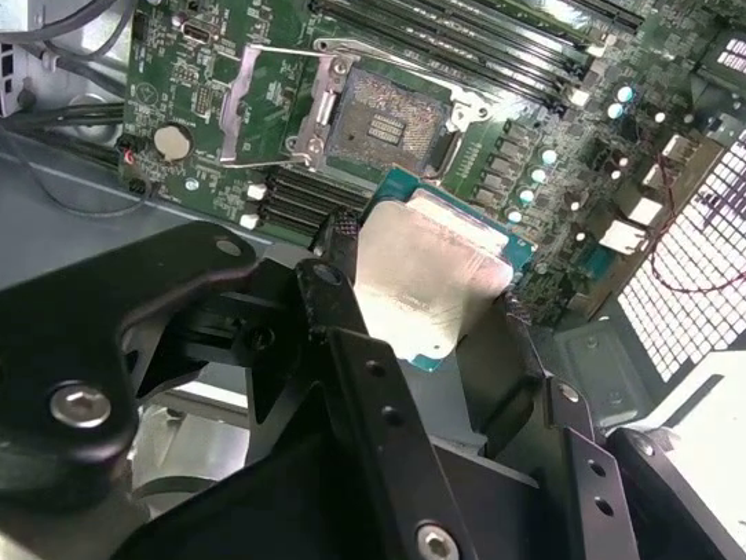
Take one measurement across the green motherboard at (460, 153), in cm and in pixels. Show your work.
Real span ≈ 30.0 cm
Endpoints: (124, 153), (654, 153)
Apparent span = 654 − 124 = 530 px
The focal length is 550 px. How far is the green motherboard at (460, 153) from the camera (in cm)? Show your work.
Depth = focal length × real span / apparent span = 550 × 30.0 / 530 = 31.1 cm
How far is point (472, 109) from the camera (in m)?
0.301
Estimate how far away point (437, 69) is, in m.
0.290
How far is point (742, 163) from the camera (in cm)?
26.4
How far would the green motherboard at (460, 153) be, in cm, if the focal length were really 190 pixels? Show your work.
Depth = focal length × real span / apparent span = 190 × 30.0 / 530 = 10.8 cm
